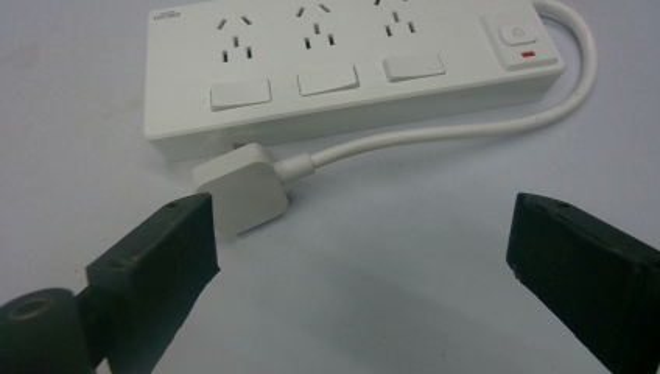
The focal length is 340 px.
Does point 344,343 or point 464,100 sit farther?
point 464,100

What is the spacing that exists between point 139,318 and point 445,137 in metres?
0.145

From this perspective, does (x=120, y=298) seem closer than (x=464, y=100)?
Yes

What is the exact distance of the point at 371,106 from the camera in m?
0.167

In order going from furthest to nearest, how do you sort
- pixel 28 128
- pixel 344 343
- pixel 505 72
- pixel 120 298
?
1. pixel 28 128
2. pixel 505 72
3. pixel 344 343
4. pixel 120 298

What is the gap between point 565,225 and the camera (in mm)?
74

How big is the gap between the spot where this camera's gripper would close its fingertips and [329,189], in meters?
0.062

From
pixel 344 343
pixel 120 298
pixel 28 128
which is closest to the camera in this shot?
pixel 120 298

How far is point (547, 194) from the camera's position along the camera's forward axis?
17.0 centimetres

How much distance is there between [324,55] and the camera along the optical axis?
17.5 cm

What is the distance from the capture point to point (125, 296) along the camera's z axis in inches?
2.40

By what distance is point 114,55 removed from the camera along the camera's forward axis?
0.698ft

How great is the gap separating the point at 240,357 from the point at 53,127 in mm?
169

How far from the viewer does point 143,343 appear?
0.214 ft

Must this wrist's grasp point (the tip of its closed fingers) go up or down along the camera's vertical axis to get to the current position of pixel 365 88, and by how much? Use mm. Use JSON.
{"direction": "up", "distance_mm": 55}

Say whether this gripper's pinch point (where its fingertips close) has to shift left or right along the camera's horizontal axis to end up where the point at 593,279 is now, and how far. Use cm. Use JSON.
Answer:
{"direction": "right", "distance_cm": 4.5}

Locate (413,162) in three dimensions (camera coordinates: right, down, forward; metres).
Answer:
(0.044, -0.012, 0.178)

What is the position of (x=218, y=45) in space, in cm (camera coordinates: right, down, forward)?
(-5.9, -7.5, 18.0)

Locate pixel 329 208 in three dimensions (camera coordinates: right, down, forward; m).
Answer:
(0.000, 0.011, 0.170)

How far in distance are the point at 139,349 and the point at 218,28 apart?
0.170 metres

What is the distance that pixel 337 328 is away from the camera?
14.9cm

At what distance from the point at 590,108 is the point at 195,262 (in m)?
0.216

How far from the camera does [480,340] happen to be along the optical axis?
14.6 cm

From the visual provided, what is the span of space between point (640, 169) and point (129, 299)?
22.9 cm

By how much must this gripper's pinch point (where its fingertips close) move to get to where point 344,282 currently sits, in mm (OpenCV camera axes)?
(-2, 38, 44)

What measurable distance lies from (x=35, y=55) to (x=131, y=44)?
6.2cm

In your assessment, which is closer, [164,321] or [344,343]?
[164,321]
